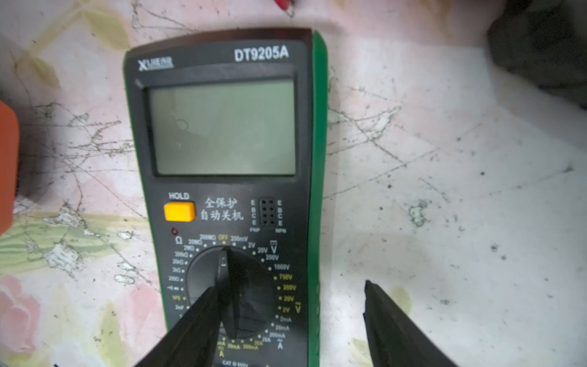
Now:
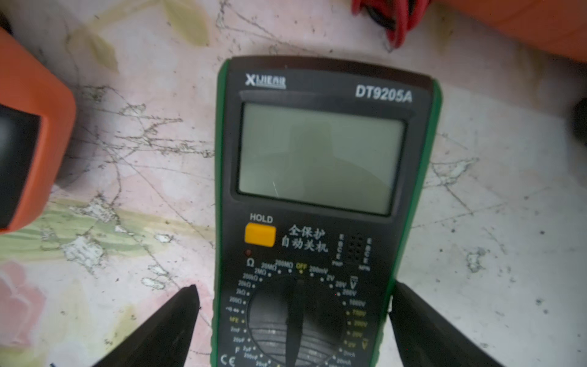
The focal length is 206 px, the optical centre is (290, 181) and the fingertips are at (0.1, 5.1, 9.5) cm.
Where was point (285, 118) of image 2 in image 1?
[184, 97]
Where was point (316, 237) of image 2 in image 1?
[230, 206]
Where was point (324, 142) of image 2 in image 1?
[223, 113]
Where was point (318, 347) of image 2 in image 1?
[256, 316]
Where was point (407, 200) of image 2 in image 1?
[308, 156]
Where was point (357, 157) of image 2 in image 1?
[254, 122]
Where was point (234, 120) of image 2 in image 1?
[139, 108]
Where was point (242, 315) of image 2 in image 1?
[182, 292]
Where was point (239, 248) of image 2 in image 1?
[167, 228]
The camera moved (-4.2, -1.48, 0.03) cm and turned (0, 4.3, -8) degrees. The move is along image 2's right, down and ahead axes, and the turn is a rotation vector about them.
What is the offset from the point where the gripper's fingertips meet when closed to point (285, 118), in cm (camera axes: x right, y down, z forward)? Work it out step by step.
Match in image 1: (184, 97)
Lens distortion: small
With the camera's turn undone = (184, 97) rotated by (0, -4.3, 8) degrees = (177, 78)
Parallax in x = 177 - 285 = -108 px
Pixels from centre = 177 - 290 = -113 px
Depth = (focal length · move right - pixels from centre · move ahead) / parallax = (206 · (-4.2) - (-113) · 0.03) / (-108) = (-865.2 - (-3.39)) / (-108) = -861.81 / (-108) = 8.0 cm
Right of the camera = (x - centre x) · depth / focal length = (285 - 290) · 8.0 / 206 = -0.2 cm
Down from the camera = (y - centre y) · depth / focal length = (118 - 181) · 8.0 / 206 = -2.4 cm
From the fingertips = (right, down, depth) - fingertips = (-0.2, -2.4, 8.0) - (0.1, 5.1, 9.5) = (-0.3, -7.5, -1.5) cm
Would closing now pinch that exact spot? no
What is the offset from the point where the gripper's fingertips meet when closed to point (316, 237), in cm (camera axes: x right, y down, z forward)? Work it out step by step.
Match in image 1: (230, 206)
Lens distortion: small
With the camera's turn undone = (230, 206) rotated by (0, -4.3, 8) degrees = (210, 197)
Parallax in x = 210 - 316 = -106 px
Pixels from centre = 210 - 290 = -80 px
Depth = (focal length · move right - pixels from centre · move ahead) / parallax = (206 · (-4.2) - (-80) · 0.03) / (-106) = (-865.2 - (-2.4)) / (-106) = -862.8 / (-106) = 8.1 cm
Right of the camera = (x - centre x) · depth / focal length = (316 - 290) · 8.1 / 206 = 1.0 cm
Down from the camera = (y - centre y) · depth / focal length = (237 - 181) · 8.1 / 206 = 2.2 cm
From the fingertips = (right, down, depth) - fingertips = (1.0, 2.2, 8.1) - (0.1, 5.1, 9.5) = (0.9, -2.9, -1.4) cm
Would closing now pinch that exact spot? no
